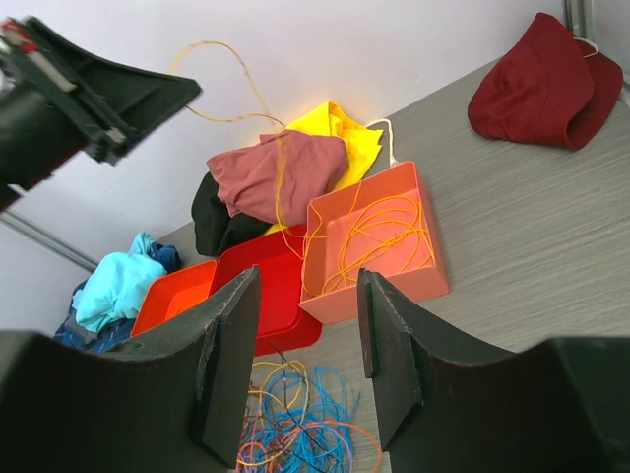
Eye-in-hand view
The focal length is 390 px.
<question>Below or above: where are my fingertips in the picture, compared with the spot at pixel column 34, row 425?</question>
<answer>above</answer>
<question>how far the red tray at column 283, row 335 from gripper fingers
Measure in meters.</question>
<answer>0.389</answer>
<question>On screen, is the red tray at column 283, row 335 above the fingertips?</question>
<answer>no</answer>
